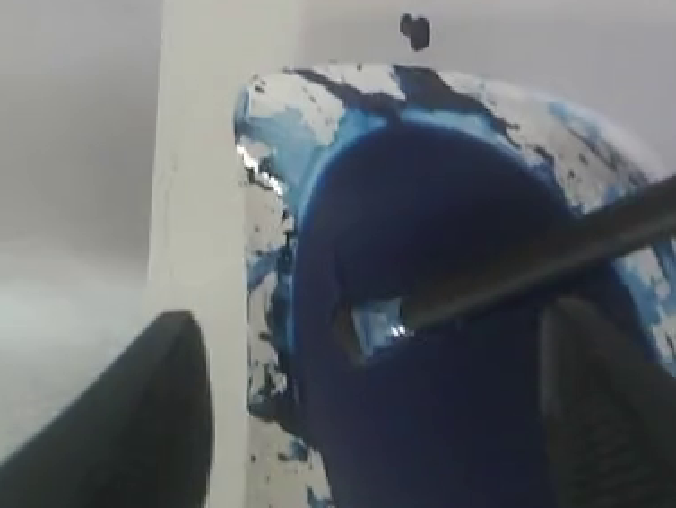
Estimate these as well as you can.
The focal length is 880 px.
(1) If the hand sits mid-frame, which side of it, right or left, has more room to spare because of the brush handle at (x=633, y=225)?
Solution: left
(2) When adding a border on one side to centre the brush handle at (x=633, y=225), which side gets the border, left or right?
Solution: right
